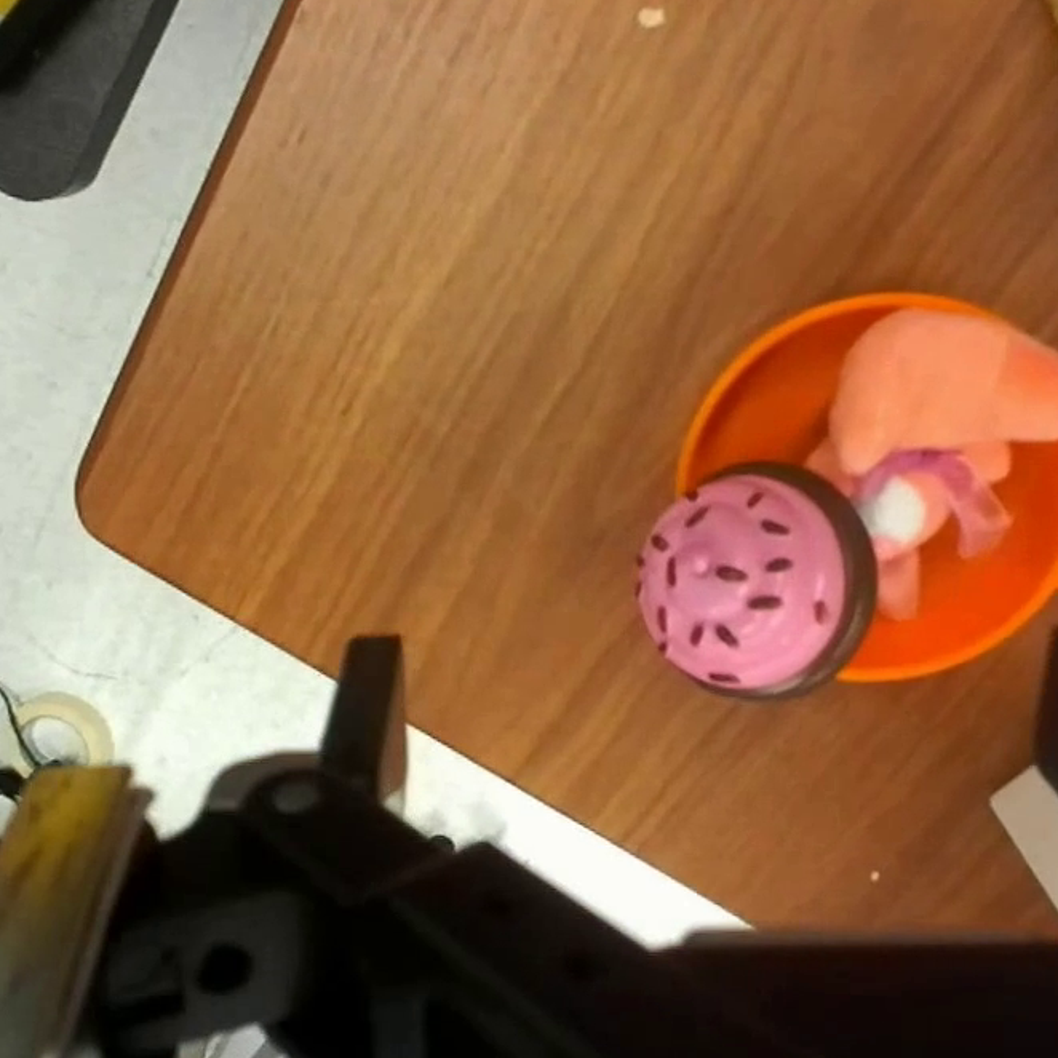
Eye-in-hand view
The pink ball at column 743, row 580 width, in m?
About 0.047 m.
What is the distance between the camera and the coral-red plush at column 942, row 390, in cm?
About 23.1 cm.
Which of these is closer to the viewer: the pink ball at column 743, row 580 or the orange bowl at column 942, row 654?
The pink ball.
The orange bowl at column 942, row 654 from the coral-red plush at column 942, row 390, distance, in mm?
About 68 mm.
